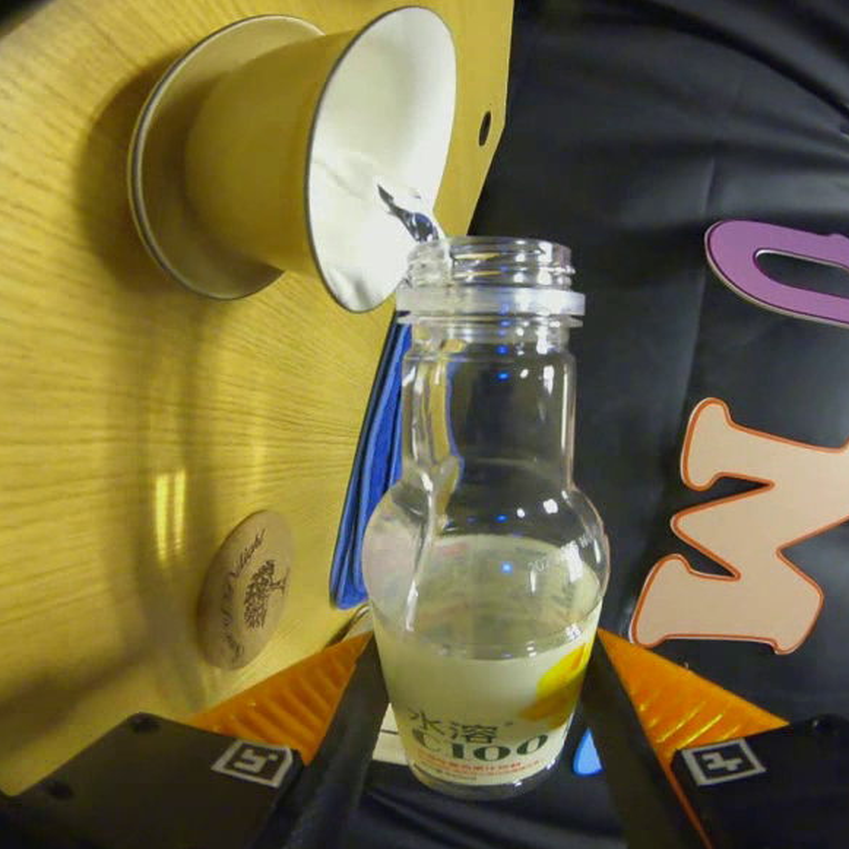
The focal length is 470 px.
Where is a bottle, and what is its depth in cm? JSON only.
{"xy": [485, 535], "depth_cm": 9.7}
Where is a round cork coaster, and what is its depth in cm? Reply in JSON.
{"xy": [246, 579], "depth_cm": 18.5}
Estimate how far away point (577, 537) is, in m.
0.102
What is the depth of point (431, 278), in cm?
9.1
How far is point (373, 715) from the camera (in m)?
0.105
